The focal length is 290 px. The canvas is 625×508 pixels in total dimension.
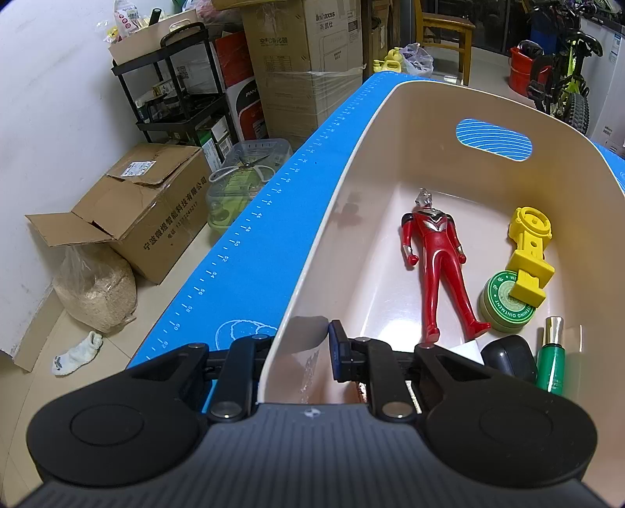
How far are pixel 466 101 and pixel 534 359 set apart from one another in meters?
0.227

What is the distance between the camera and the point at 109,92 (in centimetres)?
71.6

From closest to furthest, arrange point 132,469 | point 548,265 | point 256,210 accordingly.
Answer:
point 132,469, point 548,265, point 256,210

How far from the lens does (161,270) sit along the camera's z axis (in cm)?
78.6

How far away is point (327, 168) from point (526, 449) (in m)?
0.320

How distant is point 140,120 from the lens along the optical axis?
0.833m

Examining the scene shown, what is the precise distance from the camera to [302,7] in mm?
577

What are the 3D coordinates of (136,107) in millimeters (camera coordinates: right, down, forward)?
(-639, -536, 800)

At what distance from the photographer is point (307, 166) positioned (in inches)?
12.94

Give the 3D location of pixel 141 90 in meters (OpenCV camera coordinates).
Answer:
(-0.637, -0.609, 0.801)

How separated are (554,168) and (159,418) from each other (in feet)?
1.072

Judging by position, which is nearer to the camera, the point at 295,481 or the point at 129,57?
the point at 295,481

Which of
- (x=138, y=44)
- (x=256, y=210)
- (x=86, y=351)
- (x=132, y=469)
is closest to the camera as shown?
(x=132, y=469)

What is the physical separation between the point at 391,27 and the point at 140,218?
5.223 feet

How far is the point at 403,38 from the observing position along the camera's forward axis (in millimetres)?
1400

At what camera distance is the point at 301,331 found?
0.354 feet

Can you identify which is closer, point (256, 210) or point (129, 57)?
point (256, 210)

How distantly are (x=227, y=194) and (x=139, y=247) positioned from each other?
0.956ft

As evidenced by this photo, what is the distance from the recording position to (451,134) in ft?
0.781

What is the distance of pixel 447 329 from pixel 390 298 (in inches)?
2.04

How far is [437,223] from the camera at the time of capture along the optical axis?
0.231 metres

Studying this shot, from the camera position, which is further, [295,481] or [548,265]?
[548,265]

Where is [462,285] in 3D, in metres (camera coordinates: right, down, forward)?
(0.116, 0.023, 0.208)
